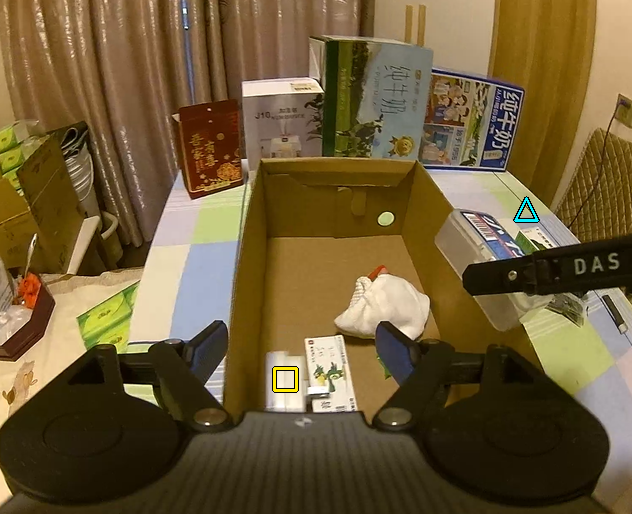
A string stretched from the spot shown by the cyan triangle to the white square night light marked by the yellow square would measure 0.612 m.
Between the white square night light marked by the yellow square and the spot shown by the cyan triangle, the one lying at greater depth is the spot shown by the cyan triangle.
